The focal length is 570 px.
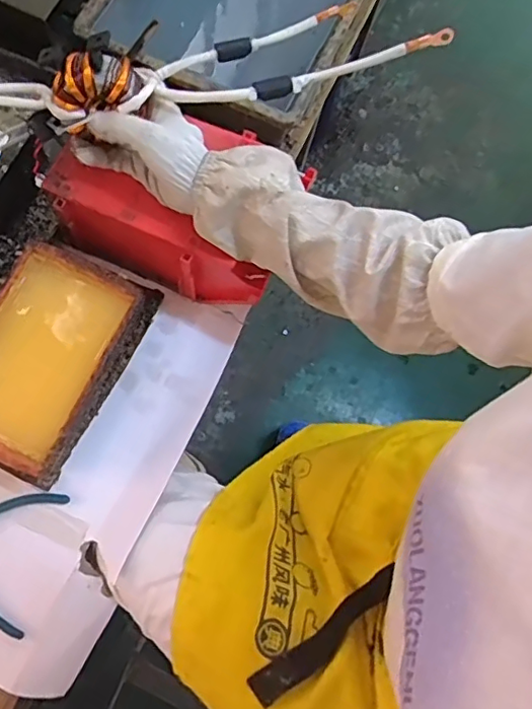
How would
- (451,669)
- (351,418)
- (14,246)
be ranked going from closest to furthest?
(451,669) → (14,246) → (351,418)

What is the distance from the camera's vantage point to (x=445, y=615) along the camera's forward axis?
1.025 feet

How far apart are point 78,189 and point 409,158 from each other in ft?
4.242

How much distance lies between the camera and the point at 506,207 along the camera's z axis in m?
1.648

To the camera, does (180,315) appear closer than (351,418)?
Yes

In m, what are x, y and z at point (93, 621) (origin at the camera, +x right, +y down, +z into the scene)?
(-0.169, 0.252, 0.561)

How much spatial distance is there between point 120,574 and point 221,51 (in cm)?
48.3

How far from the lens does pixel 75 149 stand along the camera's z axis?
487mm

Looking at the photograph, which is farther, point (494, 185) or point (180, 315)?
point (494, 185)

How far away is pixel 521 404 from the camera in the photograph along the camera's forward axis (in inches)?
12.60

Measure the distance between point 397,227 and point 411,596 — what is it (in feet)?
0.895

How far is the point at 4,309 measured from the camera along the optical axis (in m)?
0.532

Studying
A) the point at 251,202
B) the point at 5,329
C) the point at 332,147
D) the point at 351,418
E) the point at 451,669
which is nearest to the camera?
the point at 451,669

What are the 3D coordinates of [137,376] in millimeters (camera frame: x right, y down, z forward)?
(-137, 21, 590)

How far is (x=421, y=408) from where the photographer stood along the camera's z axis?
142.7cm

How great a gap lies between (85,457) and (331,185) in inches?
46.48

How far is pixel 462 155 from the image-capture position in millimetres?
1632

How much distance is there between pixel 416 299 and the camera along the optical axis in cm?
45.3

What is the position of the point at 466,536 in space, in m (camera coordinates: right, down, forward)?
(0.097, 0.087, 0.311)

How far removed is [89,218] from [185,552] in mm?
325

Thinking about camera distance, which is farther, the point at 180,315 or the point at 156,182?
the point at 180,315

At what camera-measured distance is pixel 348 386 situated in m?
1.430

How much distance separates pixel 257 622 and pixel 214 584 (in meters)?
0.047
